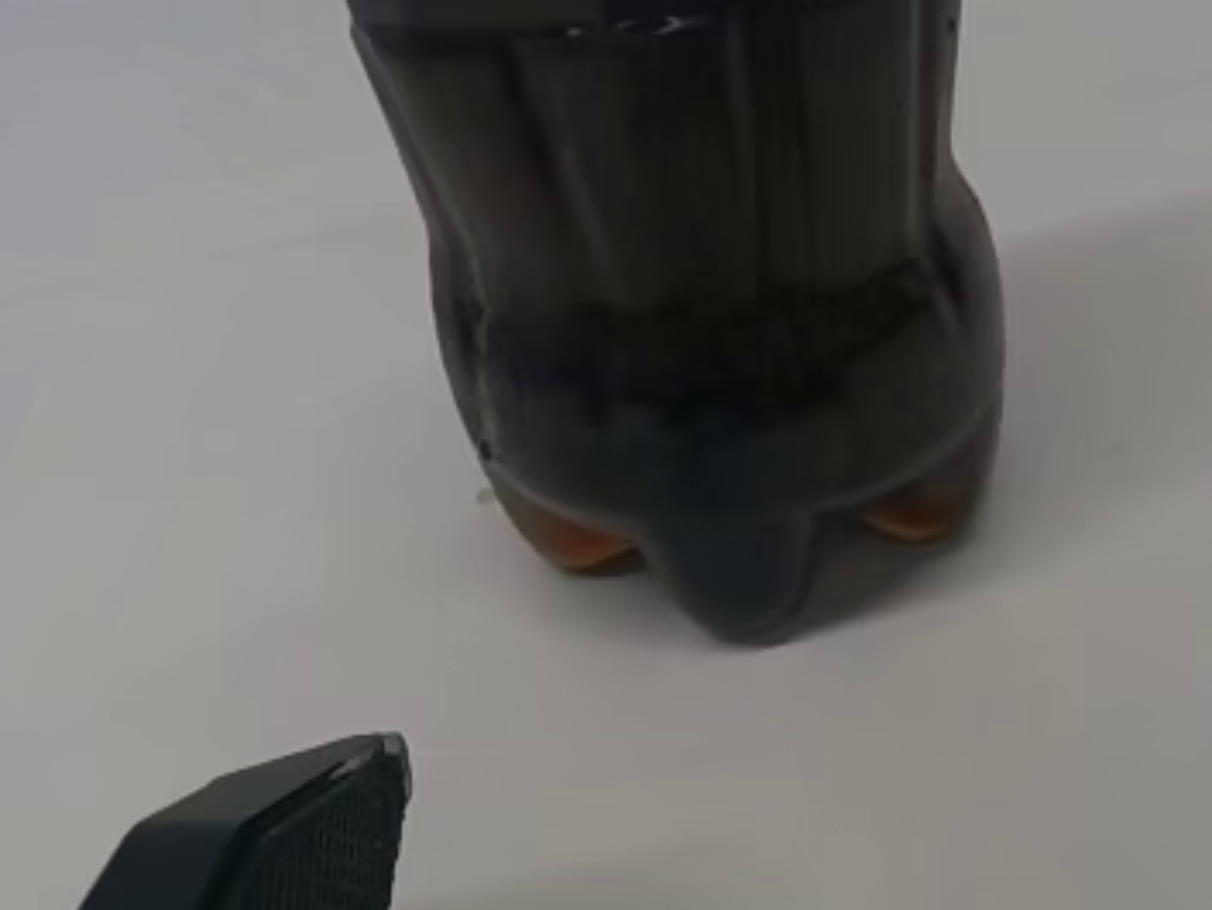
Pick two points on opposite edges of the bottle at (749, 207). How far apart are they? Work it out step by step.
True span ≈ 5.4 cm
Edge pixels: (430, 238), (967, 186)
Span in the image = √((967 - 430)² + (238 - 186)²) = 540 px
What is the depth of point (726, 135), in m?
0.113
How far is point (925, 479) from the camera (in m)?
0.139
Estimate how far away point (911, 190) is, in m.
0.127
